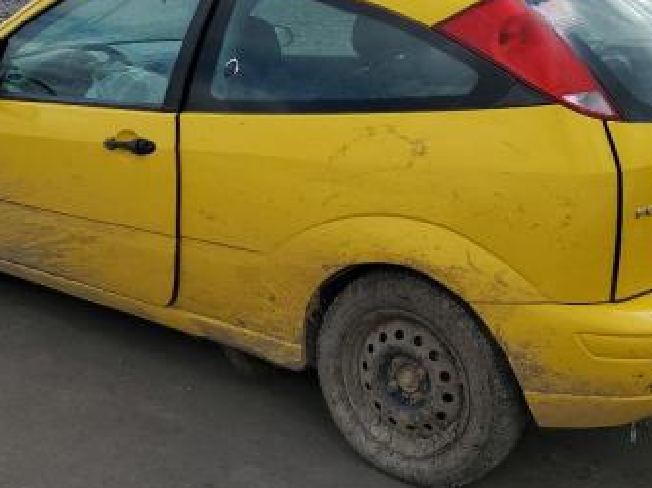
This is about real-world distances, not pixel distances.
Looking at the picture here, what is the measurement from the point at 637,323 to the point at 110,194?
191cm

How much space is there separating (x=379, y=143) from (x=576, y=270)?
678mm

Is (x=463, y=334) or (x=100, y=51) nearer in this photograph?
(x=463, y=334)

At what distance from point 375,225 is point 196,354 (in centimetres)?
145

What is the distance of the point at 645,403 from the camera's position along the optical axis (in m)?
2.80

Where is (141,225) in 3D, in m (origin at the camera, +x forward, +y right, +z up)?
(3.59, -0.66, 0.07)

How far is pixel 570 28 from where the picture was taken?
2.96 metres

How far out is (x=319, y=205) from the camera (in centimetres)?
309

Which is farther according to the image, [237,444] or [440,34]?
[237,444]

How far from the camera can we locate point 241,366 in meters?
3.87

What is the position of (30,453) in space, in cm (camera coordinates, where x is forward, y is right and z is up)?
(338, -99, -70)

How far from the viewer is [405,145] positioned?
2.91m

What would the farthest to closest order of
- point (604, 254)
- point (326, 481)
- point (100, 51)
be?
point (100, 51), point (326, 481), point (604, 254)

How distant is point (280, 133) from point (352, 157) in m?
0.29

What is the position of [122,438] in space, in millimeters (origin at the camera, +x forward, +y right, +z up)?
(3492, -706, -671)

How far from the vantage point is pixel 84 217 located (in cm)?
377

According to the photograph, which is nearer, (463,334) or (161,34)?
(463,334)

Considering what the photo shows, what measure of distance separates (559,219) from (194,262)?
4.43 feet

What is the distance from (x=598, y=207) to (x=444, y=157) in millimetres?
451

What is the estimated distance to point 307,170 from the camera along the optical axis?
310 centimetres

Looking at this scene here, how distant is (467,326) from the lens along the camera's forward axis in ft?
9.64

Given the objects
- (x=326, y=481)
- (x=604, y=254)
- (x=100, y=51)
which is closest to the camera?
(x=604, y=254)

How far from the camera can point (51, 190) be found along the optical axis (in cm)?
386
